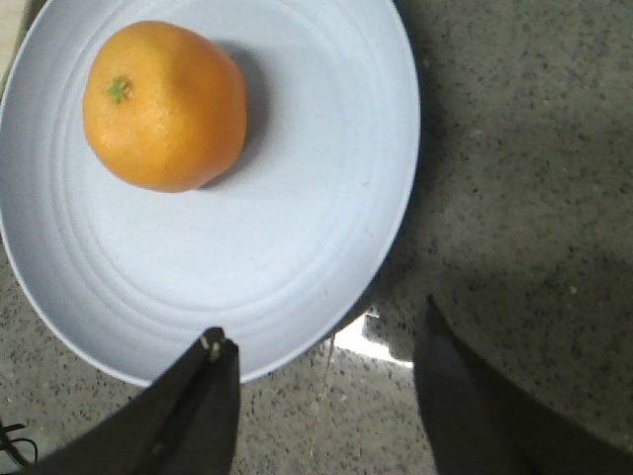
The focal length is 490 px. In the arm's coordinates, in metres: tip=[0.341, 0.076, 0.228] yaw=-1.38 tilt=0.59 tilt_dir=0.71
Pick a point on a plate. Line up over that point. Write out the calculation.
Plate: at (264, 252)
Going straight down, the gripper lands at: (402, 329)
Error right in the picture ≈ -0.064 m
Error up in the picture ≈ 0.037 m
Picture right, in the arm's axes = (cos(yaw), sin(yaw)) = (cos(-1.38), sin(-1.38)) = (0.190, -0.982)
Picture up, in the arm's axes = (-sin(yaw), cos(yaw)) = (0.982, 0.190)
Move = error right × picture right + error up × picture up = -0.064 × (0.190, -0.982) + 0.037 × (0.982, 0.190) = (0.024, 0.070) m
Goal = tip + move = (0.341, 0.076) + (0.024, 0.070) = (0.365, 0.146) m
Distance to move = √(0.024² + 0.070²) = 0.074 m
Lined up before the move (within 0.02 m)? 0.074 ≥ 0.02, so no
